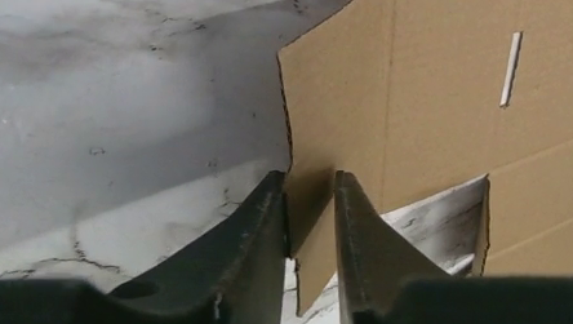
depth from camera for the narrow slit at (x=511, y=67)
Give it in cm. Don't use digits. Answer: Nineteen centimetres
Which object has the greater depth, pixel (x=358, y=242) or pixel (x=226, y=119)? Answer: Pixel (x=226, y=119)
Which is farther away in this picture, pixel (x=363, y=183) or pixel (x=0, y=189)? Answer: Pixel (x=363, y=183)
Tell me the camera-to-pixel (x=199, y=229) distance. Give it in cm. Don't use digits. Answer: Seventeen centimetres
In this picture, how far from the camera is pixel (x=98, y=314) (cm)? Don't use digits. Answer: Four centimetres
